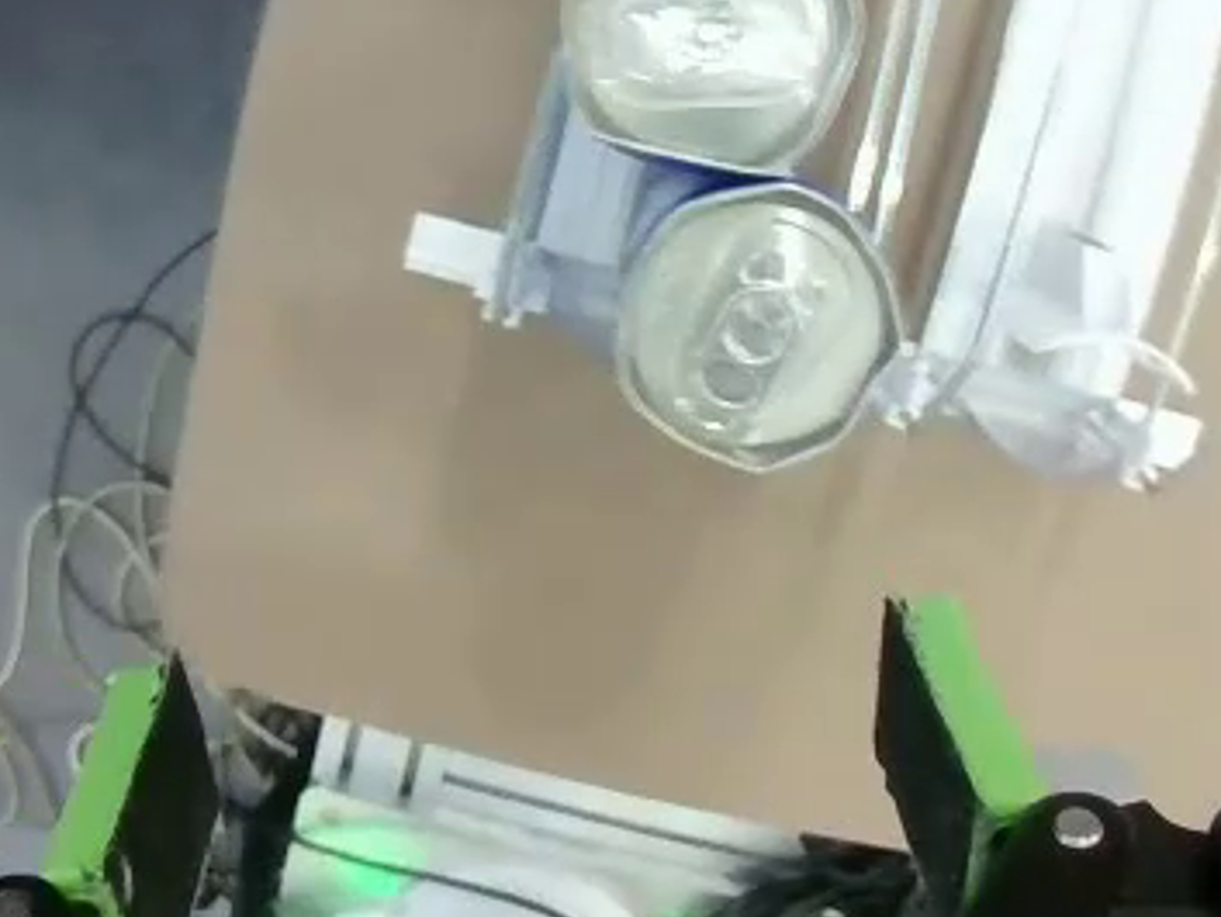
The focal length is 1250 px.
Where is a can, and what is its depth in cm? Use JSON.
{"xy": [707, 19], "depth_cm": 21.0}
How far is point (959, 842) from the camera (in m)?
0.10
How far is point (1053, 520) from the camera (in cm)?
36.2
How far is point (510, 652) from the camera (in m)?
0.39
